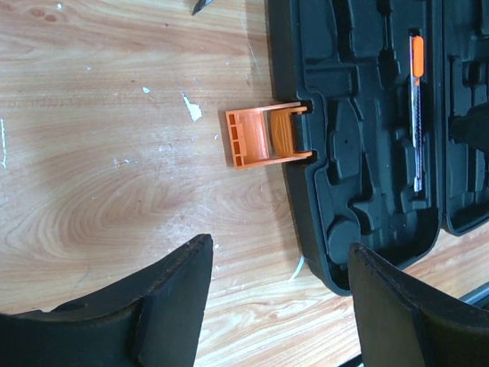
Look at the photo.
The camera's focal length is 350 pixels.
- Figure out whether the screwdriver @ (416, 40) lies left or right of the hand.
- Right
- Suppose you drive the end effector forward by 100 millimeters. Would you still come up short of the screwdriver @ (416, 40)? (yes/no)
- Yes
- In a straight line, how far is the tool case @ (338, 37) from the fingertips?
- Approximately 162 millimeters
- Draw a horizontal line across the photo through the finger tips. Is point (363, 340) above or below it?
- Below
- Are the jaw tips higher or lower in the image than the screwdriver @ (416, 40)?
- Lower
